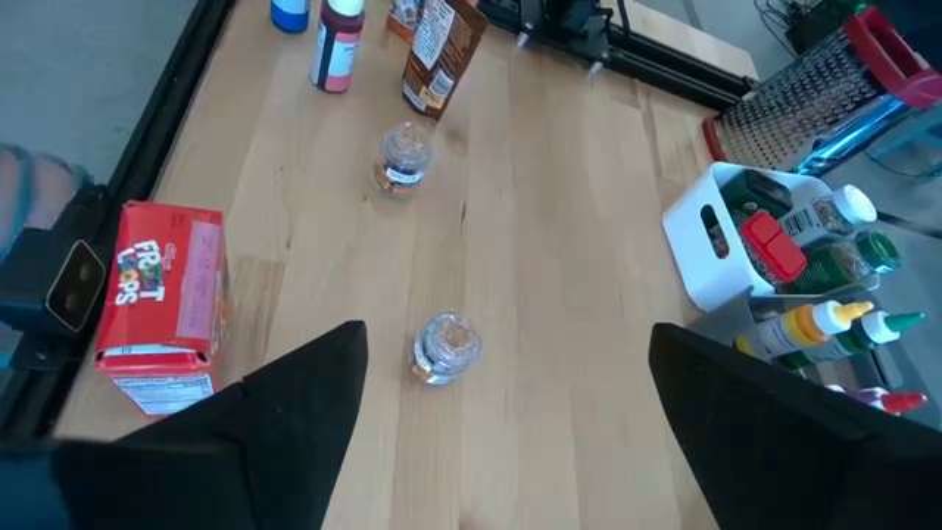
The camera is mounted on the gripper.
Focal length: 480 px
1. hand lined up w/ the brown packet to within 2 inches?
nope
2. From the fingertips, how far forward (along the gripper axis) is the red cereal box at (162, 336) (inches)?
Measured along the approach axis, the fingertips are short of the red cereal box by 2.7 inches.
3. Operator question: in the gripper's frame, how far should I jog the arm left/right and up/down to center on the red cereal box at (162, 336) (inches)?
The sideways and vertical offset from the gripper's axis to the red cereal box at (162, 336) is 5.2 inches to the left and 1.5 inches down.
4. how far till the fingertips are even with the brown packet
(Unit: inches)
Counting only the direction the gripper points, the brown packet is ahead of the jaw tips by 13.5 inches.
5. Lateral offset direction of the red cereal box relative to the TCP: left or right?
To grasp the red cereal box, the jaws have to slide left.
